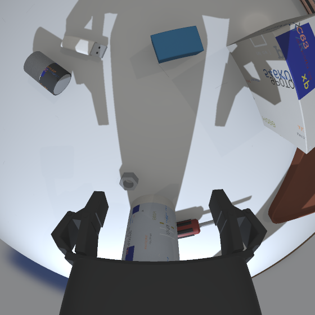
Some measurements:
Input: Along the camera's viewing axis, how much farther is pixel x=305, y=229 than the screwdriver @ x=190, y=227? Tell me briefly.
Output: Something like 88 mm.
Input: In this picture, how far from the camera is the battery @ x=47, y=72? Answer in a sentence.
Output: It's roughly 101 mm from the lens.
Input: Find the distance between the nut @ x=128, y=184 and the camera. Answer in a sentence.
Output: That's 184 mm.
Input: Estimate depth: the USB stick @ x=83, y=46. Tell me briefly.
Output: Around 105 mm.
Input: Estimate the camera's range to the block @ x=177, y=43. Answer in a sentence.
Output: It's 93 mm away.
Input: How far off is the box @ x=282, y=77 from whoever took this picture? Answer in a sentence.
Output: That's 70 mm.
